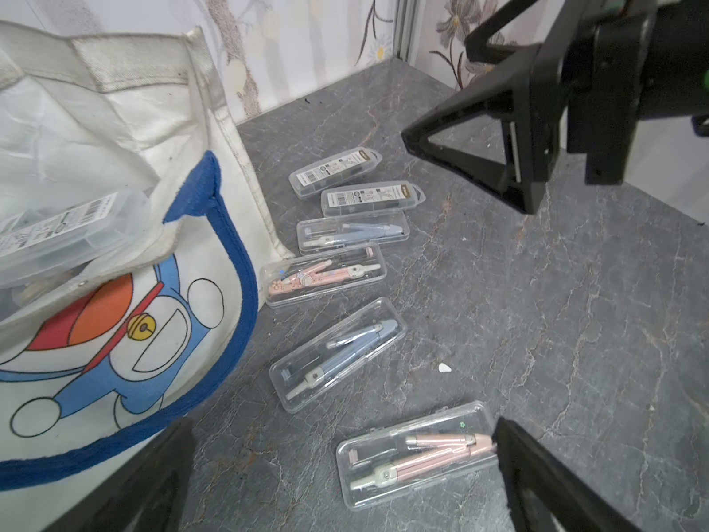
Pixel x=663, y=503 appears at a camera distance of 25.0 cm.
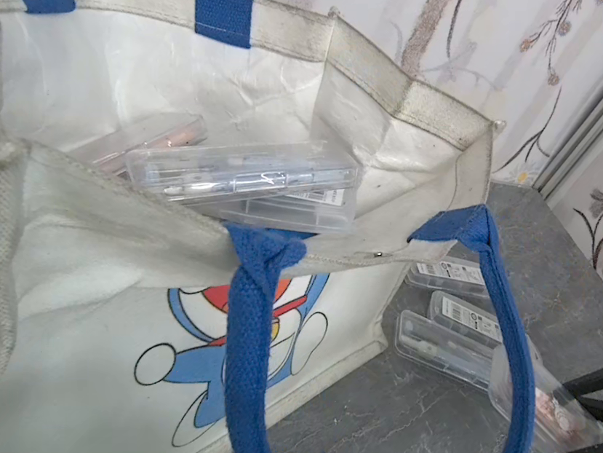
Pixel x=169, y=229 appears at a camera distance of 16.2 cm.
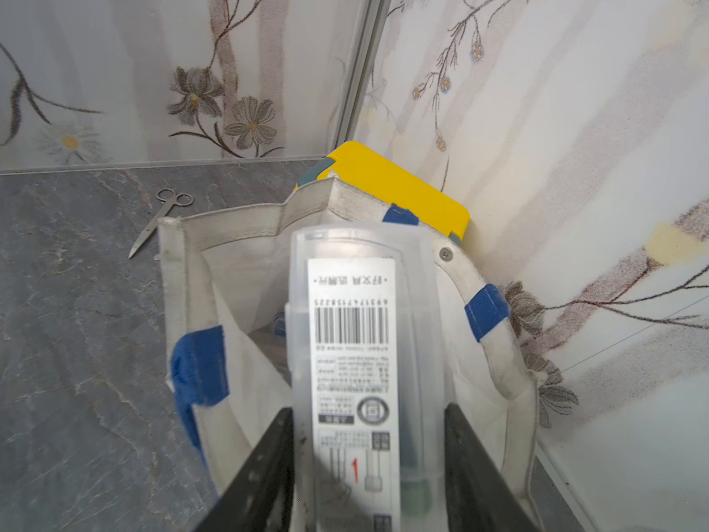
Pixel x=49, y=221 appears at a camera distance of 41.3 cm.
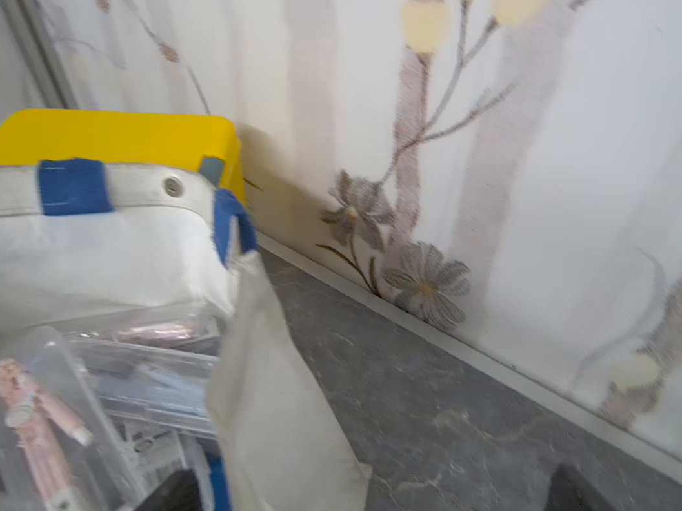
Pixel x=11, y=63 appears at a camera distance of 58.5 cm.
